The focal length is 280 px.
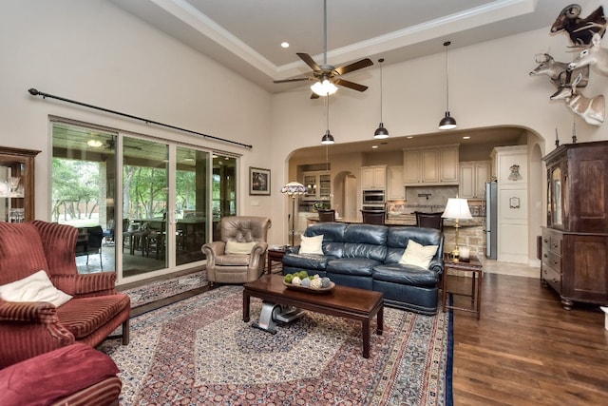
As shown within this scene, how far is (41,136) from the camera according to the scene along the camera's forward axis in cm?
342

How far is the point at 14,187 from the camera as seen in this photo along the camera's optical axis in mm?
2953

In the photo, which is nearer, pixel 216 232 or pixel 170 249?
pixel 170 249

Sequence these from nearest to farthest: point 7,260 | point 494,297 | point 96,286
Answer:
point 7,260 < point 96,286 < point 494,297

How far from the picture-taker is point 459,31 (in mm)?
4613

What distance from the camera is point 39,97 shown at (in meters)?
3.39

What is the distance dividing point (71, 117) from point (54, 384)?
12.1 feet

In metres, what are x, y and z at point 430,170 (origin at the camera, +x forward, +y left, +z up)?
(8.12, -3.63, 0.93)

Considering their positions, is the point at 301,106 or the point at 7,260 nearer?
the point at 7,260

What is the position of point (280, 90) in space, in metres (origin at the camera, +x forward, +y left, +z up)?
(7.06, 0.58, 2.79)

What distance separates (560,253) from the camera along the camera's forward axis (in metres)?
3.54

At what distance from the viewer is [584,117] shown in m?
3.59

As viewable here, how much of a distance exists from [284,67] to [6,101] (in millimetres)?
4644

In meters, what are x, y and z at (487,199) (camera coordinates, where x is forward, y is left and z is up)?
(6.38, -4.14, 0.09)

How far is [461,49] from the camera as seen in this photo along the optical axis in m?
5.05

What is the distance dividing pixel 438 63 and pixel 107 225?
20.4 feet

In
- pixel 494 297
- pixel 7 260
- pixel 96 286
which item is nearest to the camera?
pixel 7 260

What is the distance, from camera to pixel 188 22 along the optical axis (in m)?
4.50

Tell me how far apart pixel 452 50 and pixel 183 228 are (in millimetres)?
5901

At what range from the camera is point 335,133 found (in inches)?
249

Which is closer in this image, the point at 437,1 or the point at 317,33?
the point at 437,1

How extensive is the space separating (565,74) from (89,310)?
19.9 ft

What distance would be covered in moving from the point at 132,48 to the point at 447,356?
558 centimetres
